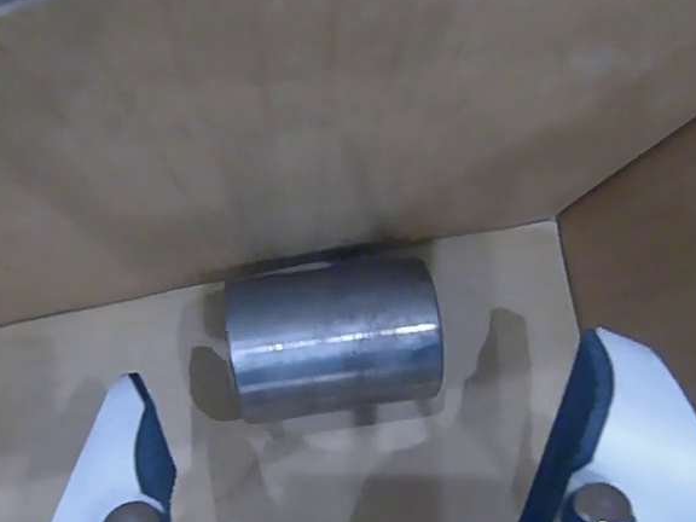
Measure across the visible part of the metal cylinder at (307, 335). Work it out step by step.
Real span ≈ 5.2 cm
Endpoints: (227, 347), (440, 316)
Span in pixels = sqrt((440 - 227)^2 + (347 - 316)^2) = 215 px
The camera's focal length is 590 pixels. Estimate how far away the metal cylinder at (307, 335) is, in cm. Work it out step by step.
Distance = focal length * real span / span in pixels = 590 * 5.2 / 215 = 14.3 cm
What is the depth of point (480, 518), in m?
0.18
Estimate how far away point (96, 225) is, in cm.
10.5
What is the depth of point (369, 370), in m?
0.14
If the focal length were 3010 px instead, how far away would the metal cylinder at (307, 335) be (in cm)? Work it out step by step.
Distance = focal length * real span / span in pixels = 3010 * 5.2 / 215 = 72.8 cm
